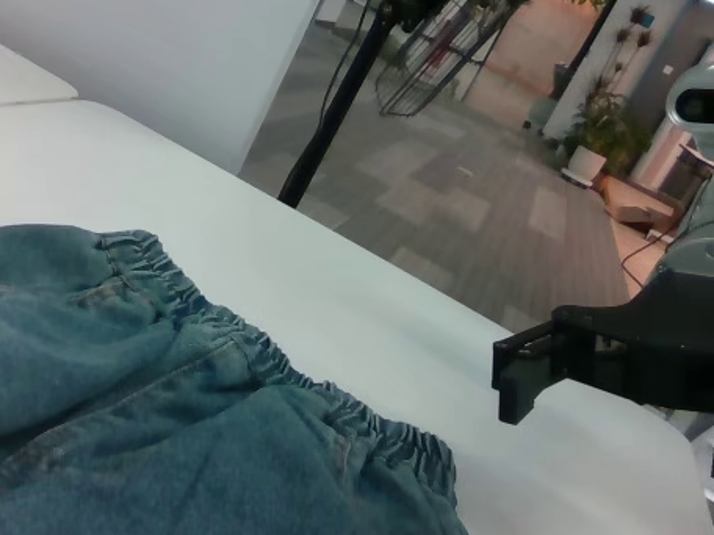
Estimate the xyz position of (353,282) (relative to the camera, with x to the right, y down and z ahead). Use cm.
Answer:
(-0.3, 1.1, 71.4)

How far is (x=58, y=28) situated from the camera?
2.852ft

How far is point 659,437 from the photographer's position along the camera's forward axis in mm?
721

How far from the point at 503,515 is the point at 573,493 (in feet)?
0.269

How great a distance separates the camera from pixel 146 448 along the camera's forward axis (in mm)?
390

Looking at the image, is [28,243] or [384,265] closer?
[28,243]

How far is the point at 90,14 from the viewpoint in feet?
2.822

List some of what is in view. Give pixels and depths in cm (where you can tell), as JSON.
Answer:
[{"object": "black stand", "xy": [349, 89]}, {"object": "gathered waistband", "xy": [282, 365], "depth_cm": 49.3}]

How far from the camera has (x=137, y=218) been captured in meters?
0.628

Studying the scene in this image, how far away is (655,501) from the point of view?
610 millimetres

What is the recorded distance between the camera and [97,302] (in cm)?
47.3

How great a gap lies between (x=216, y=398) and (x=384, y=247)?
2.265 meters

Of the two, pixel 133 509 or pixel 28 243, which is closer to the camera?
pixel 133 509

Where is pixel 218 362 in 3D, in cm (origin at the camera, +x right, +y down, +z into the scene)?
(-6.6, 4.5, 45.4)

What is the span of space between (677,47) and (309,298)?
4.788 metres

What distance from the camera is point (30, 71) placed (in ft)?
2.683

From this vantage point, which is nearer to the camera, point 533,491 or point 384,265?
point 533,491

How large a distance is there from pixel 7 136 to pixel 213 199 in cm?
16.1
